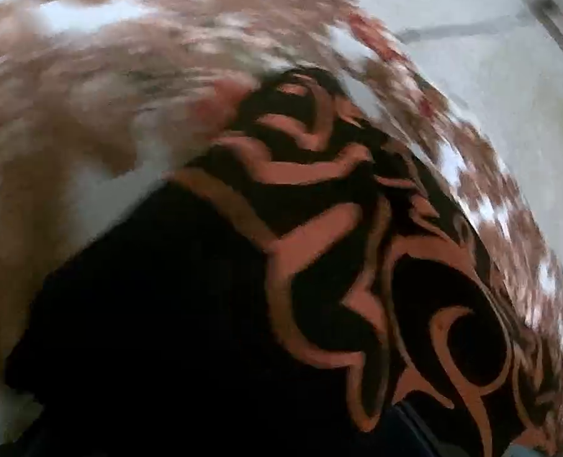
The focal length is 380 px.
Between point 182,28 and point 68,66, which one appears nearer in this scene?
point 68,66

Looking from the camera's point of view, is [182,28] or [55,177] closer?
[55,177]

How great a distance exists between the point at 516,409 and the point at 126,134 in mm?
272

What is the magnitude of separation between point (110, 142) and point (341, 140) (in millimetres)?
132

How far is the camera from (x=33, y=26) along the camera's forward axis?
6.63 inches

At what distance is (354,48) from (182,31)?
1.321 ft

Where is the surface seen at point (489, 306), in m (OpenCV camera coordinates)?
(0.135, 0.043, 0.216)

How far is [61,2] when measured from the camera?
19.6cm

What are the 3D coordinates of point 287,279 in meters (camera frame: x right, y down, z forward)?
(0.002, 0.018, 0.136)

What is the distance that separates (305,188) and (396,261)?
7.5 centimetres

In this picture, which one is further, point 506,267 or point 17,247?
point 506,267

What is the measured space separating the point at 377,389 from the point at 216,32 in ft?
0.988

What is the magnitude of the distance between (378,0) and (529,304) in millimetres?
710

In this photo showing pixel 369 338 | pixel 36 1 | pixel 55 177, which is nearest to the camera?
pixel 55 177

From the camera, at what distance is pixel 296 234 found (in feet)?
0.505

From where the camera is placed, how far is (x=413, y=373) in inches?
7.15

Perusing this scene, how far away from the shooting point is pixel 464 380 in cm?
18.8

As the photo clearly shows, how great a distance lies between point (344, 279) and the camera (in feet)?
0.528

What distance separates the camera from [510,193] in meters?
0.783

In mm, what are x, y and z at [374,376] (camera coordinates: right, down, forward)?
(39, 57, 142)

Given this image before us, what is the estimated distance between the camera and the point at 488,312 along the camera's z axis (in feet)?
0.698

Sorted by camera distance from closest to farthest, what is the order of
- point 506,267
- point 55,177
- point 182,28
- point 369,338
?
point 55,177 < point 369,338 < point 182,28 < point 506,267

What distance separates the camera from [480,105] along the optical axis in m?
0.778
